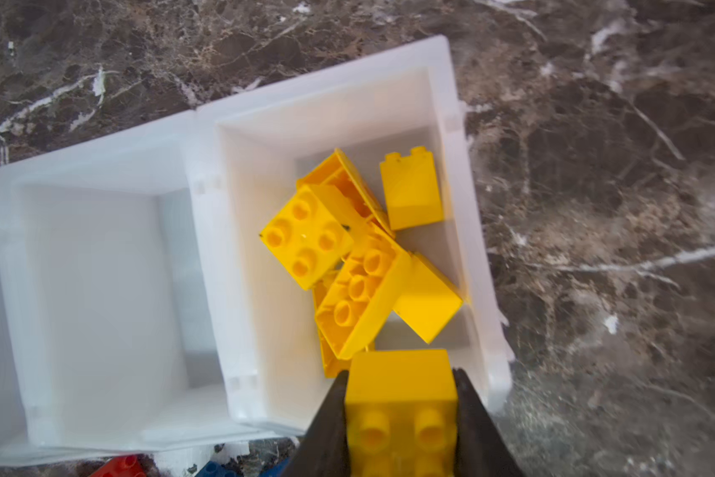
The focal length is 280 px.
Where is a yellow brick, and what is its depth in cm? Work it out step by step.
Position in the image: (402, 391)
Edges: (345, 413), (456, 413)
Apparent size = 456 − 345 = 111 px
True size ≈ 2.9 cm
Depth = focal length × true size ÷ apparent size = 280 × 2.9 ÷ 111 = 7.3 cm
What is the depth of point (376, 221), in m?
0.16
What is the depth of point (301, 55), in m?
0.21
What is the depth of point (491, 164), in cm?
19.4
